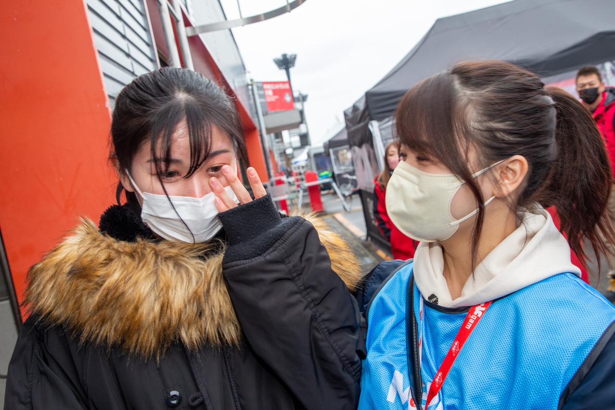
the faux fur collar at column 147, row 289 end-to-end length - 43.7 centimetres
